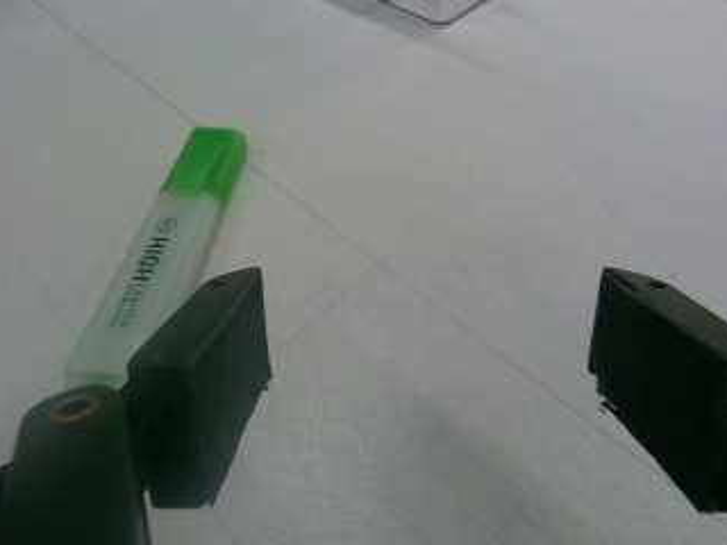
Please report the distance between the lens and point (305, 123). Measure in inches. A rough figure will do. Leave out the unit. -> 9
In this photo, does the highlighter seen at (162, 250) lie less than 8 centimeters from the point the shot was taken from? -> No
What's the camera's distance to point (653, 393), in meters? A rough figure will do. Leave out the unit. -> 0.08
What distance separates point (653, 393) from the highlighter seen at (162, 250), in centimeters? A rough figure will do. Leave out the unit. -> 15
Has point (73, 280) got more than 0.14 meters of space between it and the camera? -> Yes
